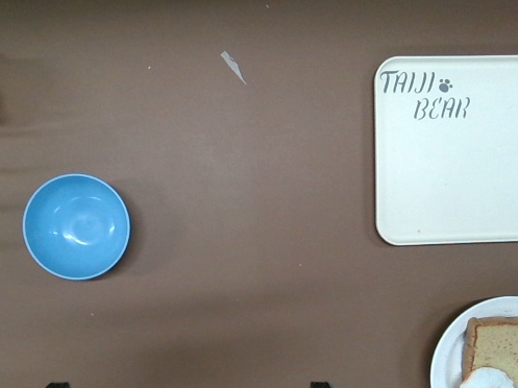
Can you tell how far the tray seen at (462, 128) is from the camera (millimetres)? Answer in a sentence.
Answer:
The tray seen at (462, 128) sits 571 millimetres from the camera.
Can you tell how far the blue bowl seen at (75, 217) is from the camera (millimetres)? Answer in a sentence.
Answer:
The blue bowl seen at (75, 217) sits 545 millimetres from the camera.
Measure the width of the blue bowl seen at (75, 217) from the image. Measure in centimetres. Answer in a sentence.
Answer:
The blue bowl seen at (75, 217) measures 13 centimetres across.
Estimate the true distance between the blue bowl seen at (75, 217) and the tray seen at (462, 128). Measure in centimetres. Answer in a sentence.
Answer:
From the blue bowl seen at (75, 217) to the tray seen at (462, 128) it is 56 centimetres.
